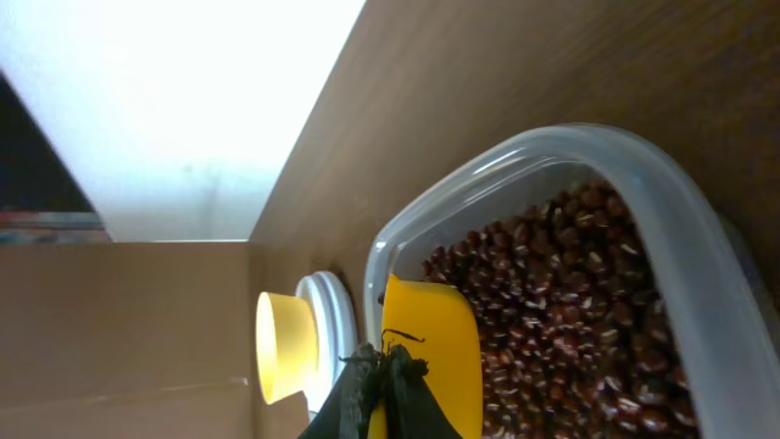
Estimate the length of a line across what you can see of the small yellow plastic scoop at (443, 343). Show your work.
Physical size ≈ 4.5 cm
Edge pixels: (390, 276), (481, 390)
Apparent size = √((481 − 390)² + (390 − 276)²) = 146 px
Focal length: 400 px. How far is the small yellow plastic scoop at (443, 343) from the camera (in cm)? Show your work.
Distance from the camera = focal length × physical size / apparent size = 400 × 4.5 / 146 = 12.3 cm
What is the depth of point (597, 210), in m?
0.124
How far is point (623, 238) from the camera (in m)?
0.117
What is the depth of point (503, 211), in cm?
15.8
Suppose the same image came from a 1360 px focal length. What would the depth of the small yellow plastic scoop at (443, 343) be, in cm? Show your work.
Distance from the camera = focal length × physical size / apparent size = 1360 × 4.5 / 146 = 41.9 cm
